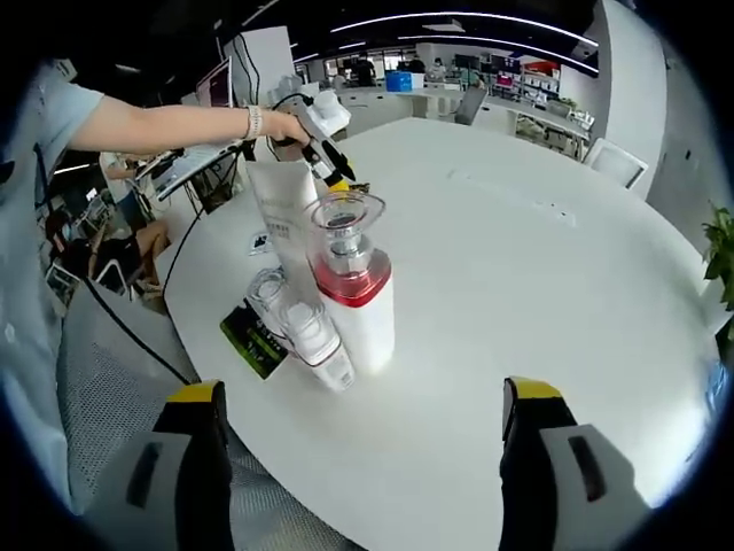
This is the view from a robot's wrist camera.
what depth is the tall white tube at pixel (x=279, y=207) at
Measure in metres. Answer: 0.134
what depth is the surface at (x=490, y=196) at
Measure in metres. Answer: 0.404
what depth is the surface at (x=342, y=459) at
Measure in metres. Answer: 0.161
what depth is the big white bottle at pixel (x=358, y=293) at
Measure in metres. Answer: 0.126
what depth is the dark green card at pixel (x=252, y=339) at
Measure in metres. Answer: 0.253
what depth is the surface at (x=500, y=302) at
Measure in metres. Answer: 0.249
